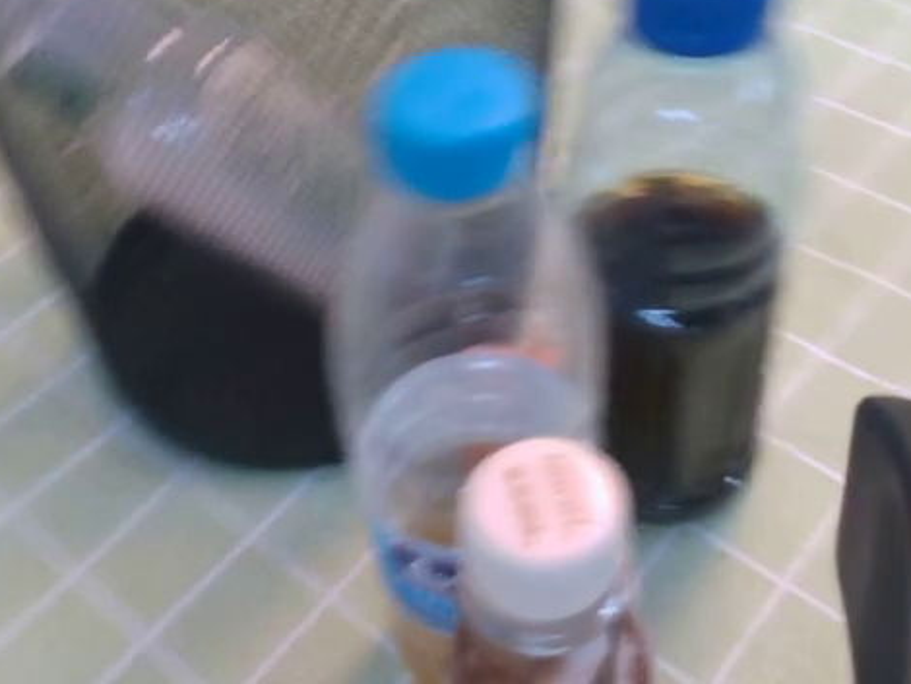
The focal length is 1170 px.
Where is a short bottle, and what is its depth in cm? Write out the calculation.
Pixel: (545, 514)
Endpoints: (464, 560), (632, 560)
Size in the image = 632 − 464 = 168 px
Actual size ≈ 3.4 cm
Depth = focal length × actual size ÷ size in the image = 1170 × 3.4 ÷ 168 = 23.7 cm
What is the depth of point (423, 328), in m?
0.250
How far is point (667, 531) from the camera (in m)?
0.406
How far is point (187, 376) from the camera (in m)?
0.439
